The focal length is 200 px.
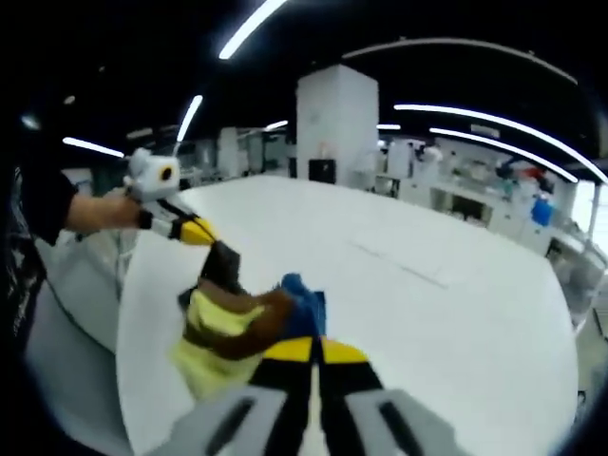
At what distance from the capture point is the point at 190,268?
0.40 m

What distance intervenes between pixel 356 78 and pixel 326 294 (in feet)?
11.06

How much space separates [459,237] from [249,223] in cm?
74.5

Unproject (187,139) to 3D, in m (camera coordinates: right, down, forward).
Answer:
(-3.637, -3.158, 4.369)

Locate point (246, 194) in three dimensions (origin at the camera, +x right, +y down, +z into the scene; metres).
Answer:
(-0.389, -0.314, 1.114)

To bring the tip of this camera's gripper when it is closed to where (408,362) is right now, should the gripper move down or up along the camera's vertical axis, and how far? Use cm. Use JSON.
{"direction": "down", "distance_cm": 9.4}

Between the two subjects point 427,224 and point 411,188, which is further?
point 411,188

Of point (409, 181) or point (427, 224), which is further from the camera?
point (409, 181)

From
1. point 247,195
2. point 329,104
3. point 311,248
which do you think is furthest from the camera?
point 329,104

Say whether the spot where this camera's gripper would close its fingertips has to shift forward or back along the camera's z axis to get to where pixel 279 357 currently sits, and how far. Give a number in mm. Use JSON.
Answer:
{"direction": "back", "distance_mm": 40}

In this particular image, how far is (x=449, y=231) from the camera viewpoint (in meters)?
0.62

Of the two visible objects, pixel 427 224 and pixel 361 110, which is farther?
pixel 361 110

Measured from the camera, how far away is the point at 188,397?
14.7 centimetres

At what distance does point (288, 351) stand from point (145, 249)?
0.65 meters

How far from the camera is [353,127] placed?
2556 mm

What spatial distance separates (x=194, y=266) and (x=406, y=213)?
0.81 meters

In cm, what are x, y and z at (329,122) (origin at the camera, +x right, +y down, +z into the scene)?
(25.1, -182.5, 249.5)

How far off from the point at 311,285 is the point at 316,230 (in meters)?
0.27

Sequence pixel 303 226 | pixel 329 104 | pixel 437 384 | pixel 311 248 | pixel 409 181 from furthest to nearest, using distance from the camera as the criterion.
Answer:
pixel 329 104
pixel 409 181
pixel 303 226
pixel 311 248
pixel 437 384

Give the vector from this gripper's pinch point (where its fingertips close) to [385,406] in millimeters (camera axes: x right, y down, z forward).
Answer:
(13, -2, -80)

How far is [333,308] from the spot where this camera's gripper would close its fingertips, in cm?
18.3

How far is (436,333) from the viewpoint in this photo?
240 mm

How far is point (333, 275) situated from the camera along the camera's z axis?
0.39 meters

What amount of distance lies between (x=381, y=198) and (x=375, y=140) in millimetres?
2579

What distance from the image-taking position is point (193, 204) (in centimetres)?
95.9

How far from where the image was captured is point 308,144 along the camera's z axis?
9.528 ft

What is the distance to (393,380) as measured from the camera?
184mm
